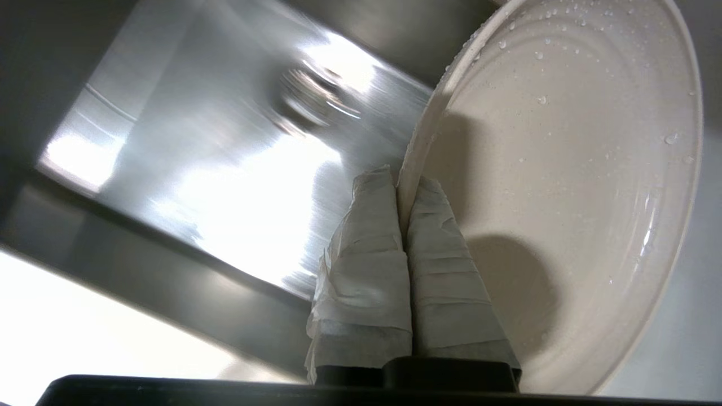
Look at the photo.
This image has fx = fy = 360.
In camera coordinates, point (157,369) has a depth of 0.28 m.
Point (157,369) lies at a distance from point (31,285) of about 0.11 m.
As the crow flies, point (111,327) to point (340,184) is 0.31 m.
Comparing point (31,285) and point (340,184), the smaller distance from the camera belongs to point (31,285).
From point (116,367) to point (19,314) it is 0.08 m.
